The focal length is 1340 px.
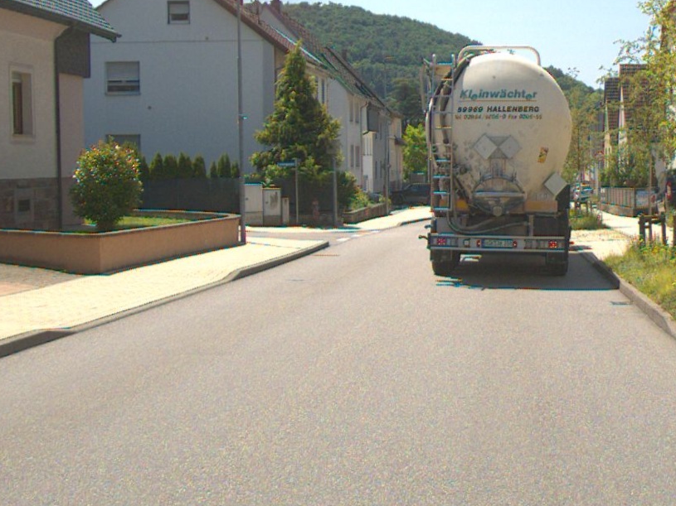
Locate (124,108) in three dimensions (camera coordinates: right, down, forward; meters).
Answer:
(-9.03, -5.86, 58.10)

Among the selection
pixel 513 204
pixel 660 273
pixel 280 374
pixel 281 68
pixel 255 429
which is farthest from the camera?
pixel 281 68

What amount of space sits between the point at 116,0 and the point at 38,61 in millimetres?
28022

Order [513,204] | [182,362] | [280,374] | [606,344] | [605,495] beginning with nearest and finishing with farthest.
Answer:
1. [605,495]
2. [280,374]
3. [182,362]
4. [606,344]
5. [513,204]

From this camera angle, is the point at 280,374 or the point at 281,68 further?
the point at 281,68

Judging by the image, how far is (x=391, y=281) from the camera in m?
23.1

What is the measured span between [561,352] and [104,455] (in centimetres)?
581

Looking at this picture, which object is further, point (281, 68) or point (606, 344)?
point (281, 68)

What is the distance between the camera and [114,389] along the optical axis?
10.7 metres

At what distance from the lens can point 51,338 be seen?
552 inches

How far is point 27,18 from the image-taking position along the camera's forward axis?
29188mm

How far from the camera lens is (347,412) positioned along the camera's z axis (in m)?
9.62

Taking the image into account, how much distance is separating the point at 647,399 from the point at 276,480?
12.3 ft

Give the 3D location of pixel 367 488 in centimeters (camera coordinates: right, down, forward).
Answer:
(16, 118, 711)

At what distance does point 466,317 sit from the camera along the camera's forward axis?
16.5 meters

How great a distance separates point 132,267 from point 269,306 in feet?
22.2

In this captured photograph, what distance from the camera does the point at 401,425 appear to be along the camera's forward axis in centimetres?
896

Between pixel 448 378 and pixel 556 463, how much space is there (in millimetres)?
3305

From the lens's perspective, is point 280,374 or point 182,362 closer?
point 280,374

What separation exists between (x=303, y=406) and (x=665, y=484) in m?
3.34

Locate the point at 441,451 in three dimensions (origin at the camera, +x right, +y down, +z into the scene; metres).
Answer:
(0.63, 1.14, 8.06)

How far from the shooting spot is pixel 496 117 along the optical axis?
21.9 meters

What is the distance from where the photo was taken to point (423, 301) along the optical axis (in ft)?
61.5
